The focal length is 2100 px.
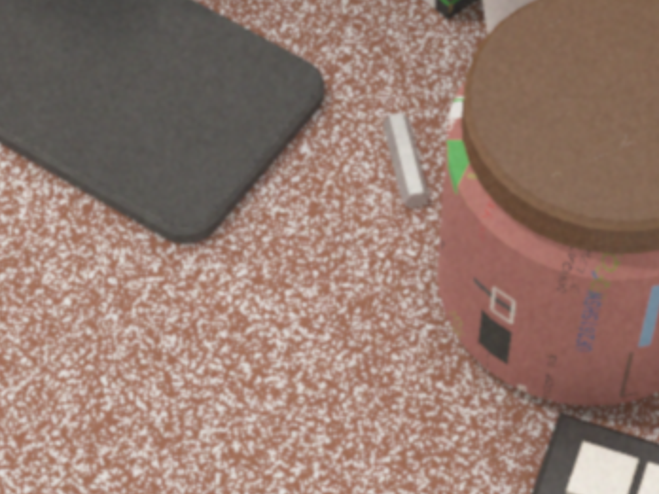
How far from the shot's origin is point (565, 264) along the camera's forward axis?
1.800ft

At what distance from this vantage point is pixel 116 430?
0.610m

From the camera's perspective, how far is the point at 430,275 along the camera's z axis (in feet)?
2.091

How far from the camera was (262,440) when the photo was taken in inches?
23.92

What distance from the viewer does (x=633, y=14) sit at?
57.0 cm

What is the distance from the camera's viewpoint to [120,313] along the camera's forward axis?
24.83 inches
